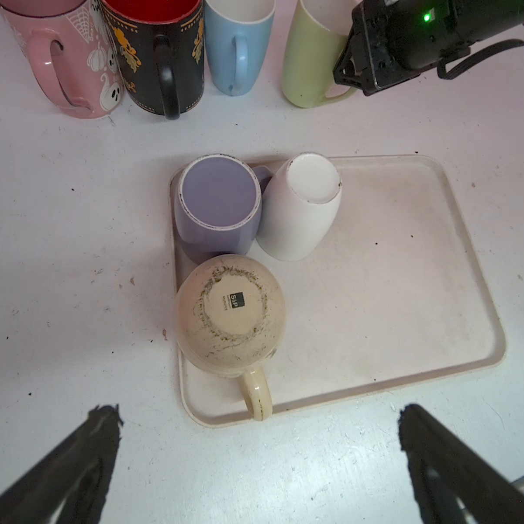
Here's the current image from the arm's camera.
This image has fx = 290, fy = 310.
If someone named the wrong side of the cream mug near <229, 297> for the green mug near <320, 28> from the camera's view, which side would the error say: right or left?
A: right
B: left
B
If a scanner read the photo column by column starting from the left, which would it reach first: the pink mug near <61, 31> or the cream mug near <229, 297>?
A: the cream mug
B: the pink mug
B
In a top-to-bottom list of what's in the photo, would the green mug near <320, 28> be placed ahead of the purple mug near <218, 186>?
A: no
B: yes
B
